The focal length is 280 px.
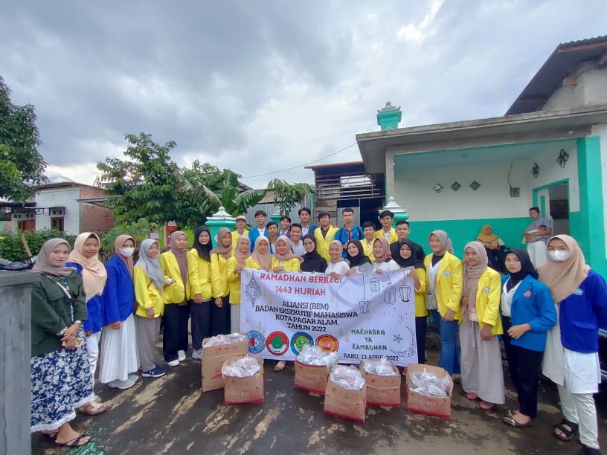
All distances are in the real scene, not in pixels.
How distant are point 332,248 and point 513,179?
6.11 meters

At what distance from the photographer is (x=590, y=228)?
479 centimetres

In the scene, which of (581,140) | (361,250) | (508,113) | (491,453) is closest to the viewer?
(491,453)

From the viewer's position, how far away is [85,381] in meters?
2.34

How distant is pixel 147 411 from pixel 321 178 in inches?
380

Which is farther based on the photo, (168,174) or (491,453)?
(168,174)

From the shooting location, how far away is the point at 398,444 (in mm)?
2100

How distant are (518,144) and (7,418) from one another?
7.20m

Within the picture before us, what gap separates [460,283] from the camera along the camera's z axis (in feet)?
8.87

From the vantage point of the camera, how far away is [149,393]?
281 cm

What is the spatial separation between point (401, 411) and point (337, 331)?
953 mm

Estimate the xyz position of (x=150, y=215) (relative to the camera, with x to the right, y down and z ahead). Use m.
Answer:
(-4.89, -0.37, 8.96)

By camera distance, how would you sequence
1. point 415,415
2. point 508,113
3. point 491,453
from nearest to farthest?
1. point 491,453
2. point 415,415
3. point 508,113

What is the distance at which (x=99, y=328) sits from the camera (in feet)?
8.63

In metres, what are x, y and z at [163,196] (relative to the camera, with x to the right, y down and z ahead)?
(-4.54, -1.00, 9.06)

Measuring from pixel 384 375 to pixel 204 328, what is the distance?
7.16 feet

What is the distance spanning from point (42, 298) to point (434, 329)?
4842 mm

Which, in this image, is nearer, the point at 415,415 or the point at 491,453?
the point at 491,453

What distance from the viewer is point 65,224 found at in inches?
592

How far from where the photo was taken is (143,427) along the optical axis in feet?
7.64

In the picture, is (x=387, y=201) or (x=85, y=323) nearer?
(x=85, y=323)

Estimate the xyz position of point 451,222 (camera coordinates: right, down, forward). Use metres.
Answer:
(3.73, -0.12, 7.04)

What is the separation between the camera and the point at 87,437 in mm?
2215
